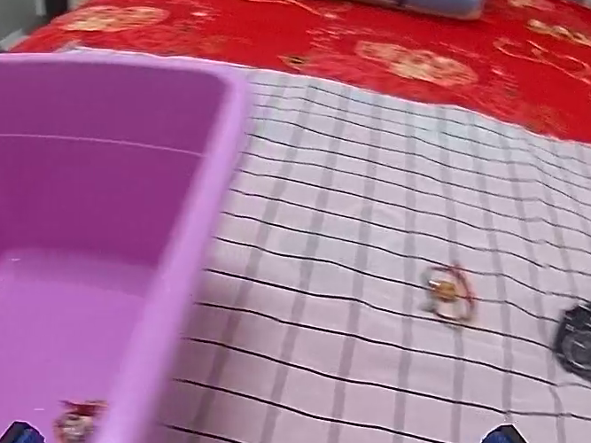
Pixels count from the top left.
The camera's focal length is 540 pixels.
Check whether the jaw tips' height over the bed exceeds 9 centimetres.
Yes
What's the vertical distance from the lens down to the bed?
33.8 centimetres
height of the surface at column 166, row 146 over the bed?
12.4 centimetres
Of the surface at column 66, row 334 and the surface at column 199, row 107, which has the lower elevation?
The surface at column 66, row 334
